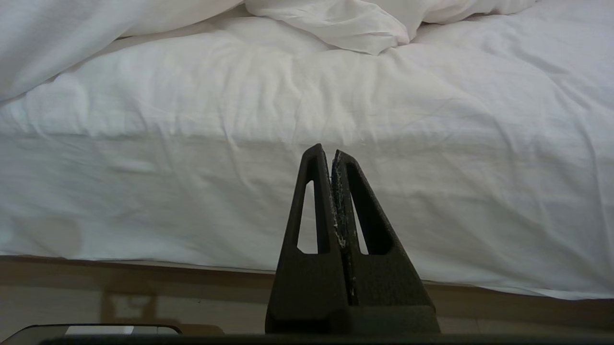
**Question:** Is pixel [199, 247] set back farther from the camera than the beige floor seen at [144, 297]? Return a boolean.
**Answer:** false

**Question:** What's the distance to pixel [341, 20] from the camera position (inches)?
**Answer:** approximately 15.2 inches

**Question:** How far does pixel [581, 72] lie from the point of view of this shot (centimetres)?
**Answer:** approximately 34.1 centimetres

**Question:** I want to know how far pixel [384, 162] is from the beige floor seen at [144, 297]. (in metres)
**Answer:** approximately 0.681 metres

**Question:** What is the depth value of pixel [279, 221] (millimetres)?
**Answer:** approximately 377 millimetres

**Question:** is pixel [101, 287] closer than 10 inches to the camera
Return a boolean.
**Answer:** false

